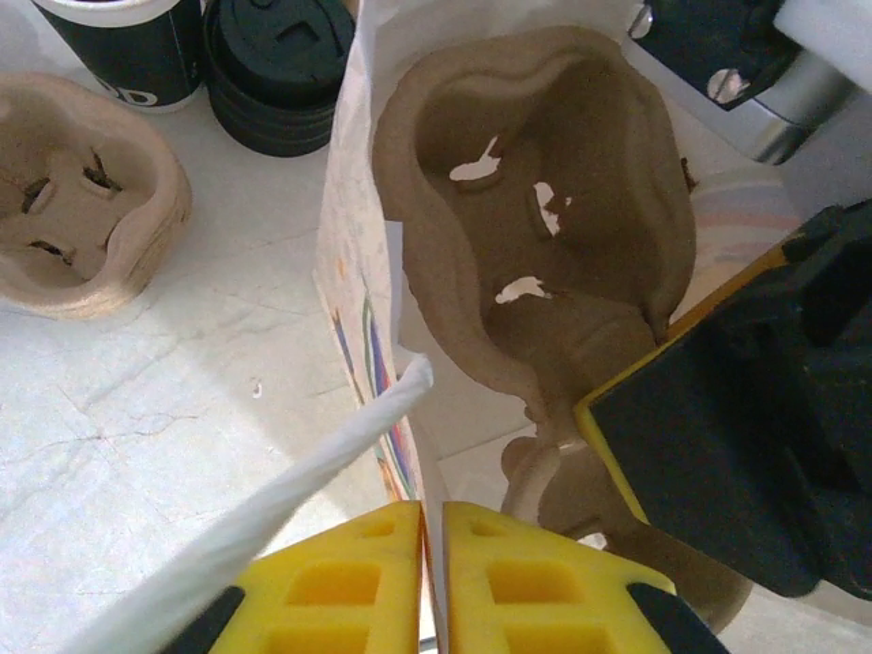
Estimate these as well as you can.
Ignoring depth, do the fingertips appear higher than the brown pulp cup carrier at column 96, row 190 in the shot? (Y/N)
N.
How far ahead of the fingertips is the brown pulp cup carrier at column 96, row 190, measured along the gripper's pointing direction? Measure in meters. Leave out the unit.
0.224
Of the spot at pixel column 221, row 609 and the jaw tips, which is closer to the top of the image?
The jaw tips.
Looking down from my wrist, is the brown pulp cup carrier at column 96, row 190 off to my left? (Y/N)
Y.
